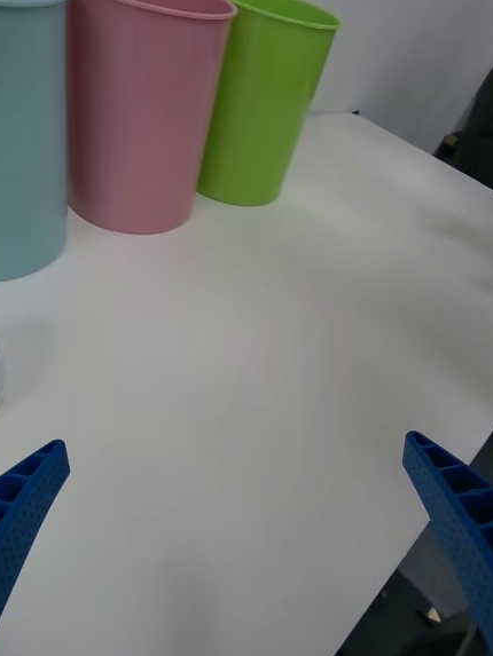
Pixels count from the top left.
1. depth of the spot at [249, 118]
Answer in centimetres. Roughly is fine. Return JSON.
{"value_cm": 52}
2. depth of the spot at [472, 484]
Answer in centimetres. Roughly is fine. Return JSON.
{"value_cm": 12}
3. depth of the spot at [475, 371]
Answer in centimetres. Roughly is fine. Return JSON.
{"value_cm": 47}
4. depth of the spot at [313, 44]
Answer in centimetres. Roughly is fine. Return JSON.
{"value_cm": 47}
